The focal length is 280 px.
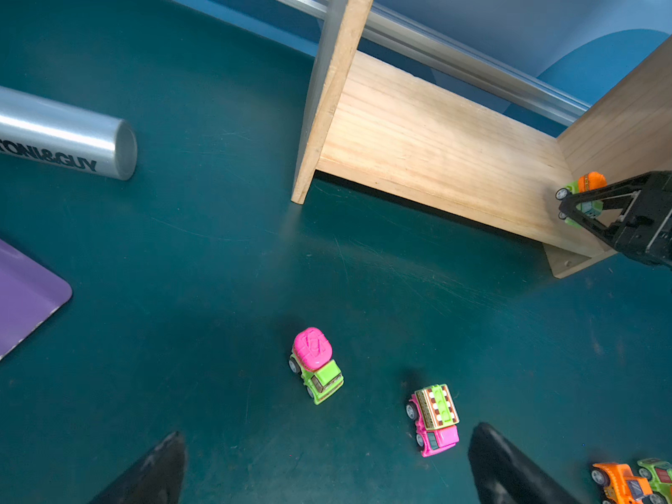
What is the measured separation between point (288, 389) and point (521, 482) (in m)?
0.181

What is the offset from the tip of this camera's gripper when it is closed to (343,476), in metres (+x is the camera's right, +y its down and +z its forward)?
(0.010, 0.101, 0.113)

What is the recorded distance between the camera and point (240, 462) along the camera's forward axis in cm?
18.4

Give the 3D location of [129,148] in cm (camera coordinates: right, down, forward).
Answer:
(-18.2, -8.4, 25.0)

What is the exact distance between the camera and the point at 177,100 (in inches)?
12.66

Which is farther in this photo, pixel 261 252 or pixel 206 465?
pixel 261 252

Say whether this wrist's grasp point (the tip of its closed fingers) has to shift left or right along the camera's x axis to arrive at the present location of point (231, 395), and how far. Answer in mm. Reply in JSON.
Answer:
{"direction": "left", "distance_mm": 75}

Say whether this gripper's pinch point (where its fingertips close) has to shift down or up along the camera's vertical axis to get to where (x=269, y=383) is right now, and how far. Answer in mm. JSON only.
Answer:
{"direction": "down", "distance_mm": 39}

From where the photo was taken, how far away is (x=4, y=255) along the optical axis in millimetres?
188

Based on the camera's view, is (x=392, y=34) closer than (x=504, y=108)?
Yes

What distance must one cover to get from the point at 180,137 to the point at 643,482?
57.2cm

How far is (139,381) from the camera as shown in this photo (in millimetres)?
187

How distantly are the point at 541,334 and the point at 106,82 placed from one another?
558 mm

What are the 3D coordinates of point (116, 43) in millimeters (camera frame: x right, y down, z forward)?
(-248, -218, 331)

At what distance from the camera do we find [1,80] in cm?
26.1

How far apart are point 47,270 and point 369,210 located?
296mm

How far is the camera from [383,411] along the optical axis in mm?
236

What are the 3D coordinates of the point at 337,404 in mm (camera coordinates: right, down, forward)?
(1, 119, 226)

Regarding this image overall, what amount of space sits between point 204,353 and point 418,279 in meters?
0.229

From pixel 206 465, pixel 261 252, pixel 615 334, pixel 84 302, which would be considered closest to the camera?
pixel 206 465

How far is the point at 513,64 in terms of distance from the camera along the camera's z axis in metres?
0.492

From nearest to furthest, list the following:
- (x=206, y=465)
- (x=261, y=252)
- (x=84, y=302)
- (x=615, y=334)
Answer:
(x=206, y=465)
(x=84, y=302)
(x=261, y=252)
(x=615, y=334)

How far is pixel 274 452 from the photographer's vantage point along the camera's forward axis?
19.4cm

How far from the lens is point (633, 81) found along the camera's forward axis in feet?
1.258

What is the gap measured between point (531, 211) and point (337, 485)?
0.339 metres

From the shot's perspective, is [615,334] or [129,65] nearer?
[129,65]

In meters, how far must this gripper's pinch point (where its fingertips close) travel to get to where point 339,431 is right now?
0.149
